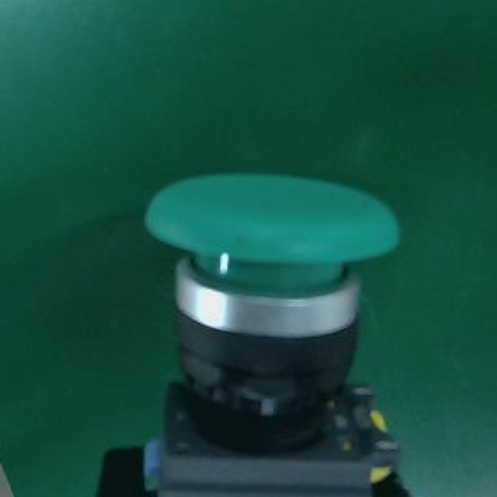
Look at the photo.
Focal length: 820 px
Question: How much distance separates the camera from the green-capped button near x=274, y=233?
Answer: About 0.131 meters

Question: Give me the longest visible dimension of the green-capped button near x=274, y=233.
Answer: About 0.042 meters

